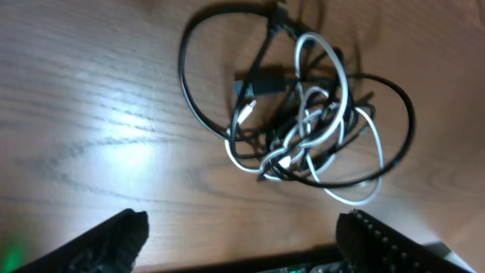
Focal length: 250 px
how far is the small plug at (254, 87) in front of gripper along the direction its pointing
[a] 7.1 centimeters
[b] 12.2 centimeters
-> b
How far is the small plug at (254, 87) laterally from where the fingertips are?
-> right by 0.8 centimeters
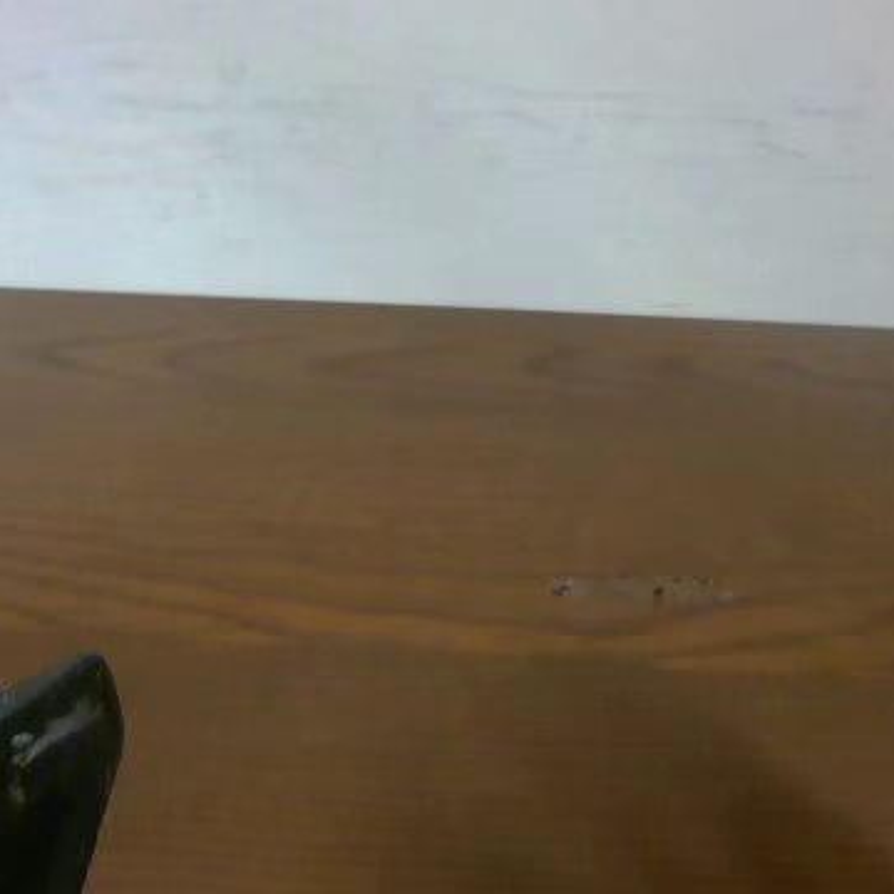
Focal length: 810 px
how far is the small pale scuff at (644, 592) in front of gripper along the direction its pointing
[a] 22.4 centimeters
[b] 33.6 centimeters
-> a
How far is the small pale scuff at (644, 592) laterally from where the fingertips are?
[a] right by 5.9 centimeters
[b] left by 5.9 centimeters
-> a
